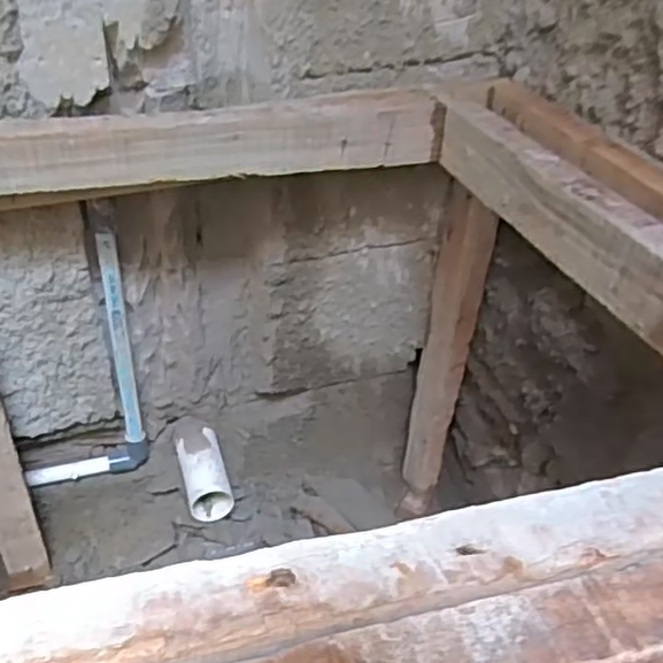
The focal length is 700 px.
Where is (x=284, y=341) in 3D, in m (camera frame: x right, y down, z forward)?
(-0.065, 0.016, 0.928)

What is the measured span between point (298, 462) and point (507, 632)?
844 millimetres

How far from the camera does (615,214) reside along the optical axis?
0.54m

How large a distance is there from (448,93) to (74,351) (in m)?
0.50

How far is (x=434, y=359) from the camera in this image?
0.96 m

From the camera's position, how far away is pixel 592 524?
295 millimetres

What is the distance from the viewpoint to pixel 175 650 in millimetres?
234

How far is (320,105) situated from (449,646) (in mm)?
584

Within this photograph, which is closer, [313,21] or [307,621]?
[307,621]

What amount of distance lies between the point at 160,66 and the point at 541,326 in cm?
47.4

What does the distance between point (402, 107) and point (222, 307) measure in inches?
13.20

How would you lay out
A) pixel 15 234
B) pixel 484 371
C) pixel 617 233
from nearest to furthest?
pixel 617 233 → pixel 15 234 → pixel 484 371

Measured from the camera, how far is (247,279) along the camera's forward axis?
2.987 ft

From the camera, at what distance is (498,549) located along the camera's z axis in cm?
28.0

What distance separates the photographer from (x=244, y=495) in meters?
0.99

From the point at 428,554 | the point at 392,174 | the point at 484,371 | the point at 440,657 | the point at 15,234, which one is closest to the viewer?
the point at 440,657

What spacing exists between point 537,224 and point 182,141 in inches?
12.39

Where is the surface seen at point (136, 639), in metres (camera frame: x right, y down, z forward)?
(-0.070, 0.111, 0.233)

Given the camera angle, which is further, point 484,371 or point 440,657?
point 484,371

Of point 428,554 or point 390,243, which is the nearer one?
point 428,554

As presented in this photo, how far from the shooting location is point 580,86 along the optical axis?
2.358ft

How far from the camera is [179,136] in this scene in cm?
65.4

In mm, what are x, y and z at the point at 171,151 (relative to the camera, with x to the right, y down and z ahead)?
(-149, -162, 658)
